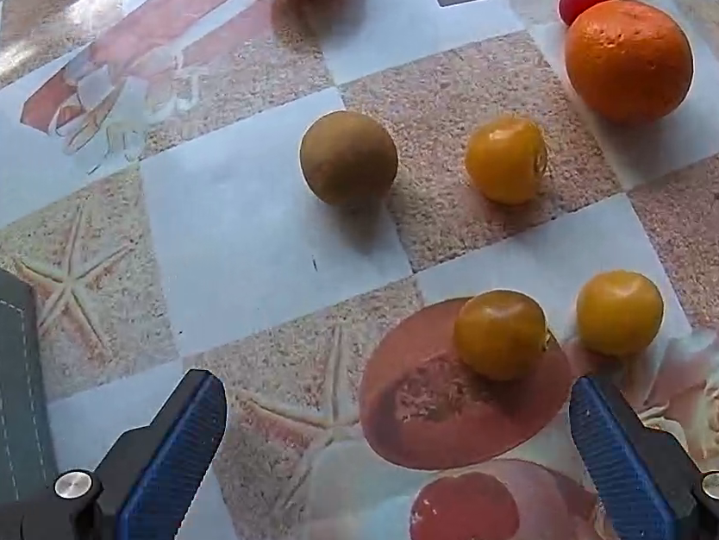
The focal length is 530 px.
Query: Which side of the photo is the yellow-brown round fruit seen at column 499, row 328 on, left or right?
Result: right
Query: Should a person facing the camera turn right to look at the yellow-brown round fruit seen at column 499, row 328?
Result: no
